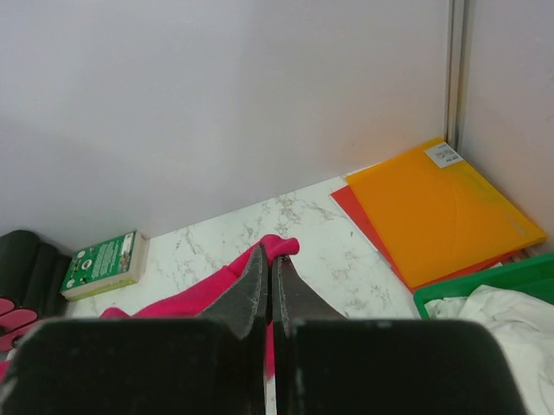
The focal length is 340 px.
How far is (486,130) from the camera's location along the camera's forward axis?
62.8 centimetres

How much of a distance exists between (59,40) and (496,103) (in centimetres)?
73.1

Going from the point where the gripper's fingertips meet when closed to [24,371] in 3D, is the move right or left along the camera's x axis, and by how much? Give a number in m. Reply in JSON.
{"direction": "left", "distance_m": 0.021}

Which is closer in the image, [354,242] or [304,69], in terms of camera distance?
[304,69]

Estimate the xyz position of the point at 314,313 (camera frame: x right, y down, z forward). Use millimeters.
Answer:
(9, 25, 79)

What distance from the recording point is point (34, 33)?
528 mm

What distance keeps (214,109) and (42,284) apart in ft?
1.932

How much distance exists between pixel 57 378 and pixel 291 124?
2.302 ft

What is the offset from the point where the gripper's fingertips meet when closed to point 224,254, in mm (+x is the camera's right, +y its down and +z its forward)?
(-117, 87, 642)

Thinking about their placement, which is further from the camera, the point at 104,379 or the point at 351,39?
the point at 351,39

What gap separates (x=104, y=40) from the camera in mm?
546

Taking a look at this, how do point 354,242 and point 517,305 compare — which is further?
point 354,242

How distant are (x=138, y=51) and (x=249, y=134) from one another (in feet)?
0.830

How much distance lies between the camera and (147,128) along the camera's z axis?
2.199 ft

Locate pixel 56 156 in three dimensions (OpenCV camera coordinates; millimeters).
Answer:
(-453, -107, 693)

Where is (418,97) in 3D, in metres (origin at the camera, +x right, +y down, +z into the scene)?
(0.294, -0.229, 0.691)

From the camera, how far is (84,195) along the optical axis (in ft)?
2.549

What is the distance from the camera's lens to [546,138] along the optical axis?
0.482 m

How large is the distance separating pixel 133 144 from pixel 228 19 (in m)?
0.315

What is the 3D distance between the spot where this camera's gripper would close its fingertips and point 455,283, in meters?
0.476

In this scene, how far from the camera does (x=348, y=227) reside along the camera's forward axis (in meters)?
0.721

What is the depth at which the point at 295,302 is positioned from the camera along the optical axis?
0.284 feet

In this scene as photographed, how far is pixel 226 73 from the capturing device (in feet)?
2.002

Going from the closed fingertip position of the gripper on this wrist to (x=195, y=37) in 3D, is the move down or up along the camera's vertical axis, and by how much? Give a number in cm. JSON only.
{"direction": "up", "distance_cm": 30.6}

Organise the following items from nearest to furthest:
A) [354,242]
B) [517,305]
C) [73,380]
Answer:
[73,380], [517,305], [354,242]

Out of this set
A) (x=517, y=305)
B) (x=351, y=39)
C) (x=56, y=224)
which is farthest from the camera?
(x=56, y=224)

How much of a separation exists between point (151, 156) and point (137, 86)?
0.516 feet
